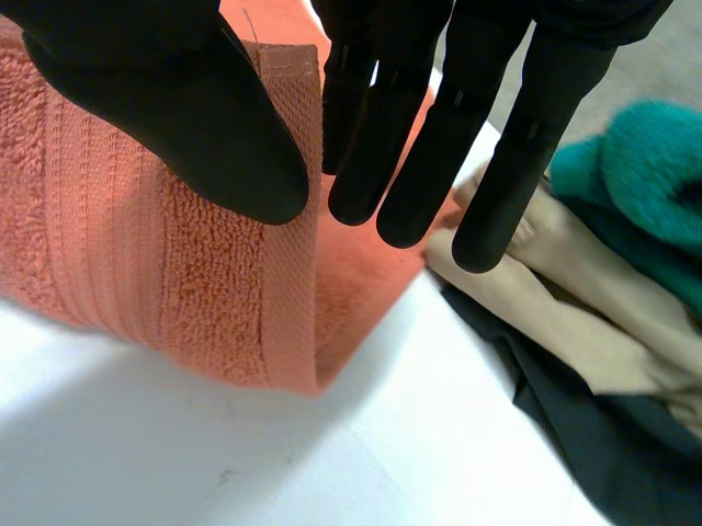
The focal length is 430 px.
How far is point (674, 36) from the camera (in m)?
0.49
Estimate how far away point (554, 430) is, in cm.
24.0
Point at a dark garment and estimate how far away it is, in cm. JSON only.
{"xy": [634, 460], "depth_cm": 23.1}
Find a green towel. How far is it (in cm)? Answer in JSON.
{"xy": [630, 181], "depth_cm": 19.0}
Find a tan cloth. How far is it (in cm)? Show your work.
Pixel: (644, 351)
Edge pixels: (554, 353), (624, 261)
Span in the image = √((624 − 554)² + (353 − 261)²) = 116 px
Physical span ≈ 6.4 cm
Distance = focal length × physical span ÷ span in the image = 430 × 6.4 ÷ 116 = 23.7 cm
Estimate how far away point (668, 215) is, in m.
0.18
